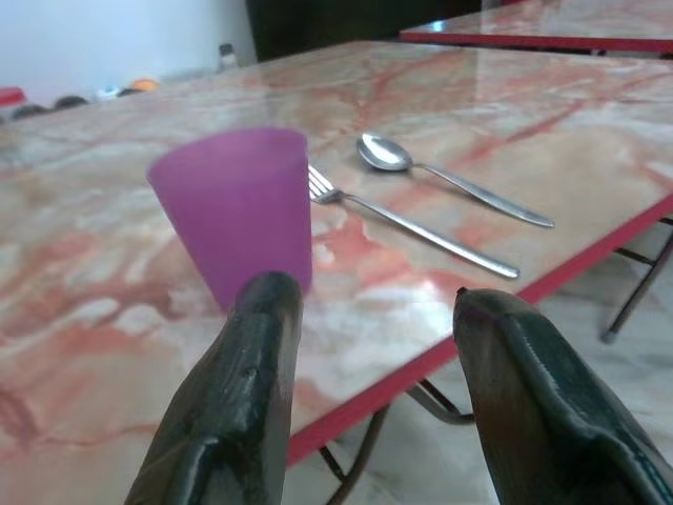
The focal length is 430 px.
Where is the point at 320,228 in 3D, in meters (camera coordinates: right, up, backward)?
(-0.012, 0.015, -0.292)

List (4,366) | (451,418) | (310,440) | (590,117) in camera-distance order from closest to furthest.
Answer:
(310,440), (4,366), (590,117), (451,418)

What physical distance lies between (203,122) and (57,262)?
0.328m

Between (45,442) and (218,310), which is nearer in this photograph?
(45,442)

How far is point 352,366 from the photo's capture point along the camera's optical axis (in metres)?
0.189

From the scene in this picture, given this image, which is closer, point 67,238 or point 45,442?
point 45,442

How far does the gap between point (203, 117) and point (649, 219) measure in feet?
1.786

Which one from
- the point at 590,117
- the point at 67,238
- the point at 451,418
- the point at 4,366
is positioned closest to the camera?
the point at 4,366

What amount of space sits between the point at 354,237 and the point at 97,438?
6.87 inches

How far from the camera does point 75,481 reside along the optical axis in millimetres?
163

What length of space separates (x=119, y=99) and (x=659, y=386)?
4.179 ft

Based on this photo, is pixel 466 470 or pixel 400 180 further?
pixel 466 470

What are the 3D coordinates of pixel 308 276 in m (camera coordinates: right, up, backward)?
(-0.015, -0.014, -0.231)

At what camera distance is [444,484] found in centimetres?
82.3

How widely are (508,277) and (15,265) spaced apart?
0.339m

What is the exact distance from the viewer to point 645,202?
0.267 m

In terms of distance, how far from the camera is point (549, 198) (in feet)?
0.935

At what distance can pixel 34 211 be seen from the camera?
1.286 feet

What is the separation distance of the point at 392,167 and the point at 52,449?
28.1 centimetres

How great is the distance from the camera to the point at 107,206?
0.377 m

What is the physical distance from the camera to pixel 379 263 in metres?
0.250

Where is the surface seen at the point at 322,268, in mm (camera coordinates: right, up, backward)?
(-9, -11, -254)

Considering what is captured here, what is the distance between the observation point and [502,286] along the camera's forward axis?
0.219m
